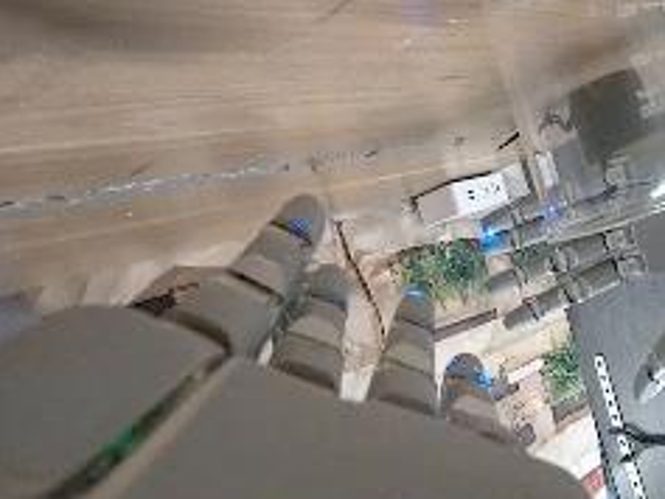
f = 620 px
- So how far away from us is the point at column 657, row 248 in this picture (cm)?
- From where the picture was taken, the point at column 657, row 248 is about 39.2 cm away.
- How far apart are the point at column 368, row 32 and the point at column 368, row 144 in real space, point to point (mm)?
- The point at column 368, row 32 and the point at column 368, row 144 sit about 202 mm from each other.
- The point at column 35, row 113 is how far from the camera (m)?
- In this image, the depth of the point at column 35, row 113 is roughly 0.230 m.
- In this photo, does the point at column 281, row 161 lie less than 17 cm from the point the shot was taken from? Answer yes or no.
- no
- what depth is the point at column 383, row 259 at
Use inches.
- From the lens, the point at column 383, row 259 is about 32.7 in away.
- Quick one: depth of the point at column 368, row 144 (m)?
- In camera coordinates, the point at column 368, row 144 has a depth of 0.446 m.
